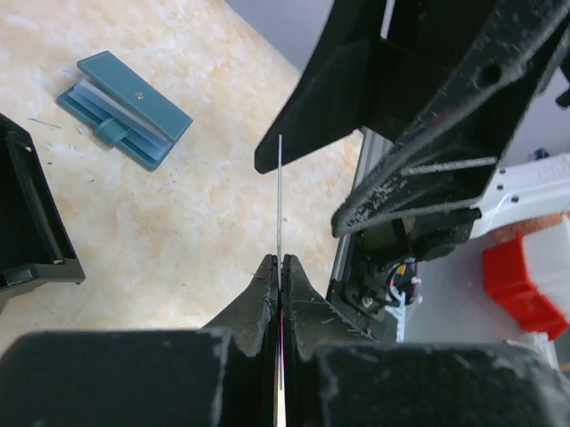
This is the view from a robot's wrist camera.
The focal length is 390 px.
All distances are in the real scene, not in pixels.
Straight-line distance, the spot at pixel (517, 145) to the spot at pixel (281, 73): 0.445 meters.
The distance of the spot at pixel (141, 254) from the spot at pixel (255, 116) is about 0.256 meters.
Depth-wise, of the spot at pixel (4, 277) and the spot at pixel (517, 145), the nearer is the spot at pixel (4, 277).
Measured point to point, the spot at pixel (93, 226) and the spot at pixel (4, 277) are 0.122 meters apart.
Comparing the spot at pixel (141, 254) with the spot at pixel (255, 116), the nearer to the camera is the spot at pixel (141, 254).
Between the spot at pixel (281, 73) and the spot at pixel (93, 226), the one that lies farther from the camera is the spot at pixel (281, 73).
